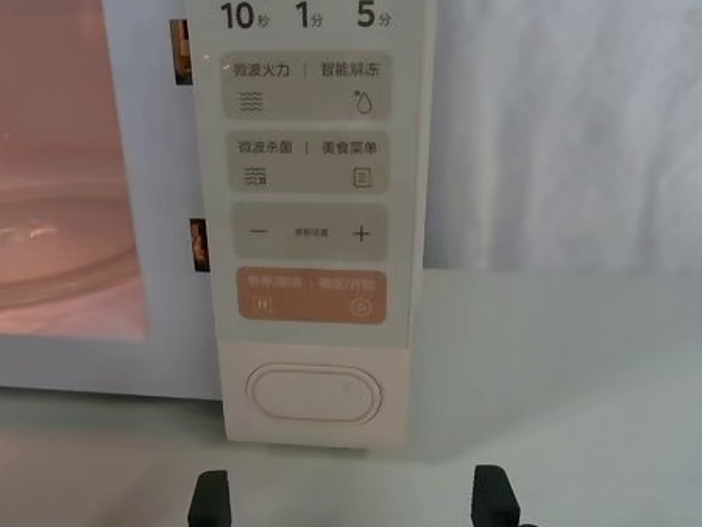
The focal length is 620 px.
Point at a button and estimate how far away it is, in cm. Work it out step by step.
Position in the image: (315, 393)
Endpoints: (248, 390), (380, 396)
Size in the image = √((380 − 248)² + (396 − 390)²) = 132 px
Actual size ≈ 5.6 cm
Depth = focal length × actual size / size in the image = 620 × 5.6 / 132 = 26.3 cm
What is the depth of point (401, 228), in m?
0.226
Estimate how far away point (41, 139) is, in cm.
54.4
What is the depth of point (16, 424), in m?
0.306
